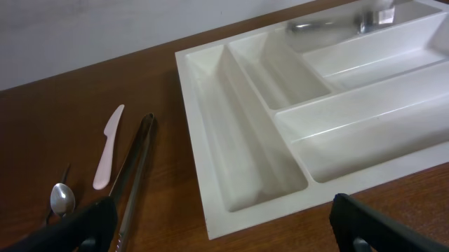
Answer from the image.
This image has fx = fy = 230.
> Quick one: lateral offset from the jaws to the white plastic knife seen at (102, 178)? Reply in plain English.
159 millimetres left.
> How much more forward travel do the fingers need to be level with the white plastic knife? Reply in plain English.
Around 162 millimetres forward.
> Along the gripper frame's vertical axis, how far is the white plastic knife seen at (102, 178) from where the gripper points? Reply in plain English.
Move the gripper 116 millimetres down.
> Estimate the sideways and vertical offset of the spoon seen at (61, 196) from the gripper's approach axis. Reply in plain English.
You'd move 189 millimetres left and 115 millimetres down.
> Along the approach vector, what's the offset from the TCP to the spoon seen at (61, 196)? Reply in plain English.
Estimated 127 millimetres.
